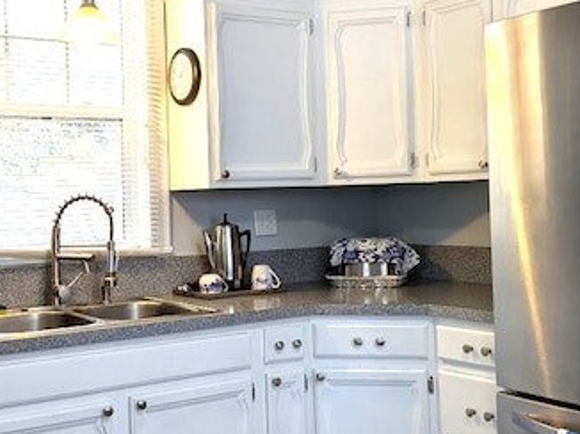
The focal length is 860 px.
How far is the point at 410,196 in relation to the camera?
12.7ft

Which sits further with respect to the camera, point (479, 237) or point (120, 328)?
point (479, 237)

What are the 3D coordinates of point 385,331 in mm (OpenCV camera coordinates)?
(324, 392, 2978)

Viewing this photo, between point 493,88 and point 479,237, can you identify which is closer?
point 493,88

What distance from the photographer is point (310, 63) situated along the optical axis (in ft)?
11.3

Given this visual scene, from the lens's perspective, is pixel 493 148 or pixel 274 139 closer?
pixel 493 148

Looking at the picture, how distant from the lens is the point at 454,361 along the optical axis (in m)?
2.88

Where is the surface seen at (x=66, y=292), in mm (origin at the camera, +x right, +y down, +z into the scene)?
(-814, 276, 3092)

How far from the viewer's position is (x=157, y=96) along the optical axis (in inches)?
137

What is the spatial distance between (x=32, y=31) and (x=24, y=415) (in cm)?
151

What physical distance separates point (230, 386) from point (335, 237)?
125cm

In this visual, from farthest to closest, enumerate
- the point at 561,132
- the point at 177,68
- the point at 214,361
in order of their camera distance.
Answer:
the point at 177,68, the point at 214,361, the point at 561,132

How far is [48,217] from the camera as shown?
3.21m

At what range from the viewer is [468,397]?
112 inches

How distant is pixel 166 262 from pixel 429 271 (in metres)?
1.15

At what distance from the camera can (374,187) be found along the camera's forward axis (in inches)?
158

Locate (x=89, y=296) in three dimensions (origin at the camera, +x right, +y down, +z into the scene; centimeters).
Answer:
(-76, 30, 322)

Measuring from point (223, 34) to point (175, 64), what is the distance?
0.82ft

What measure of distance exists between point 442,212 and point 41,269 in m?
1.70

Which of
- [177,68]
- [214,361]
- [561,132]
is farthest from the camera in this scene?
[177,68]

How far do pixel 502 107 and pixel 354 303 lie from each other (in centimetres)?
89

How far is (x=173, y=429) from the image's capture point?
8.89 feet

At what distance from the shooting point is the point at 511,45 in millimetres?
2447
